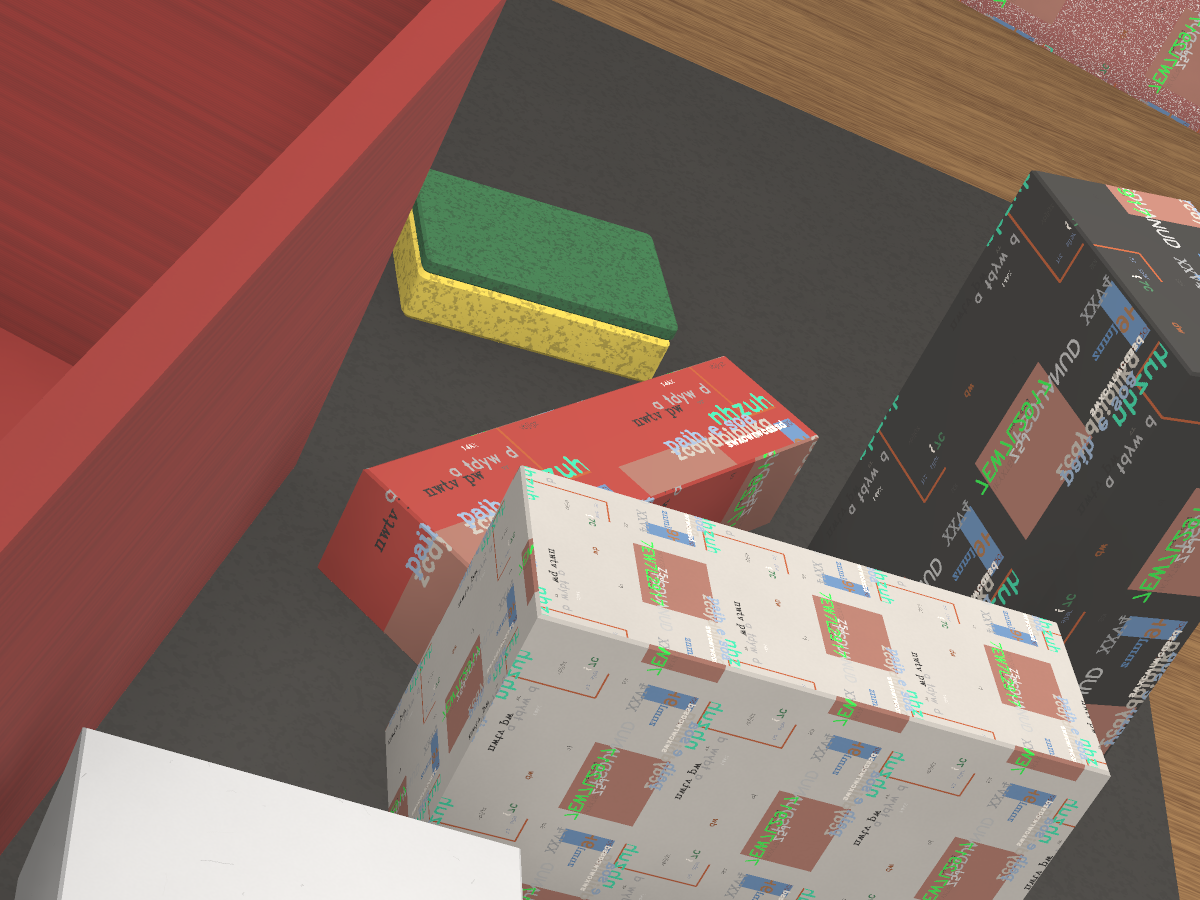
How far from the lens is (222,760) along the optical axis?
0.70 meters

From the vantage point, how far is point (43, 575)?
513mm

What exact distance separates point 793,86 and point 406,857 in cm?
245.3

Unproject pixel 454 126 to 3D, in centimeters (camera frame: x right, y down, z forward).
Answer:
(-5.6, -12.4, 103.9)

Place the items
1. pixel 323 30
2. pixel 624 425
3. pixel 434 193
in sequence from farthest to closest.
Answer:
pixel 434 193
pixel 624 425
pixel 323 30

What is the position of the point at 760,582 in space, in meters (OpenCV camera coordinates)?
(0.041, 0.034, 0.693)

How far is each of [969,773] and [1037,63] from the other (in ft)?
9.17

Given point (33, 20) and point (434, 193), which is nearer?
point (33, 20)

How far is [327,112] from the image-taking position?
63.6 centimetres

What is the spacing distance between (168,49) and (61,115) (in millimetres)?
41

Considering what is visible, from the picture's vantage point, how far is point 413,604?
76.4 cm

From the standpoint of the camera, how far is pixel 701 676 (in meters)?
0.66

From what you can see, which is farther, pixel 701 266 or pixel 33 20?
pixel 701 266

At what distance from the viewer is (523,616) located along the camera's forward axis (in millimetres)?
653

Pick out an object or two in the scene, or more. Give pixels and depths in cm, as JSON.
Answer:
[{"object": "sponge", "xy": [534, 277], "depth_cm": 91.9}]

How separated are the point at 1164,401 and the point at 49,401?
1.106 feet

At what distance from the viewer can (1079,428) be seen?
754mm

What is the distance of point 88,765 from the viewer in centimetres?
60.6
